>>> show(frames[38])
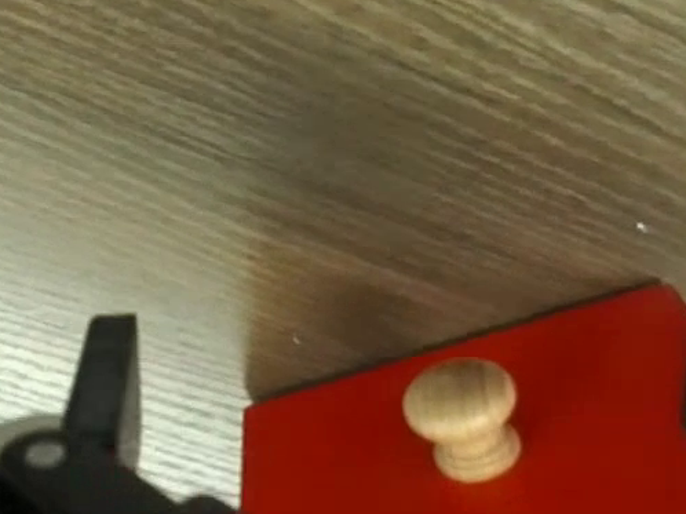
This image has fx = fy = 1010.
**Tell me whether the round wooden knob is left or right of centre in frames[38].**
right

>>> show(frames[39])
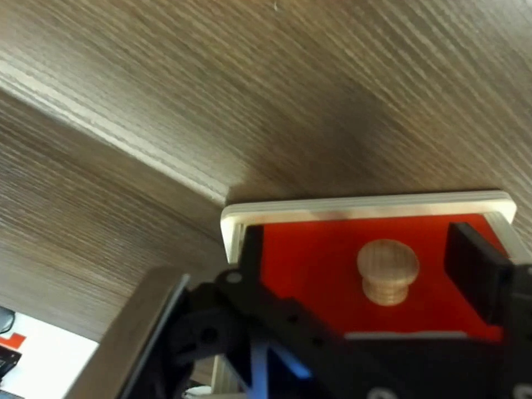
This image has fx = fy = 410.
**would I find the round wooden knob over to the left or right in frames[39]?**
right

